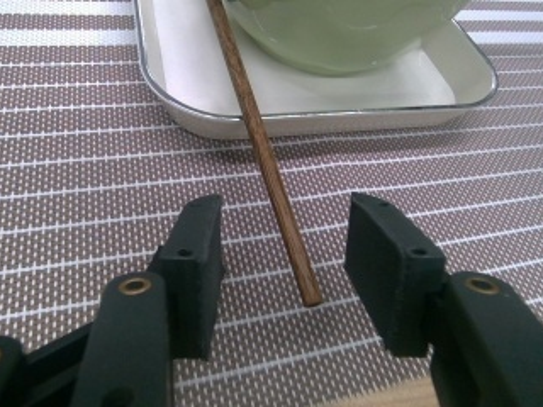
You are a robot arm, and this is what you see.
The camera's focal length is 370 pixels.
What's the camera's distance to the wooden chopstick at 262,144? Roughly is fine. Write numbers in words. eleven centimetres
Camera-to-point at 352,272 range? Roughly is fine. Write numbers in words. eleven centimetres
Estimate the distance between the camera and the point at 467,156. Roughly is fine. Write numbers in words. sixteen centimetres
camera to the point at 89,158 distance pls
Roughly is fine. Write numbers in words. twelve centimetres
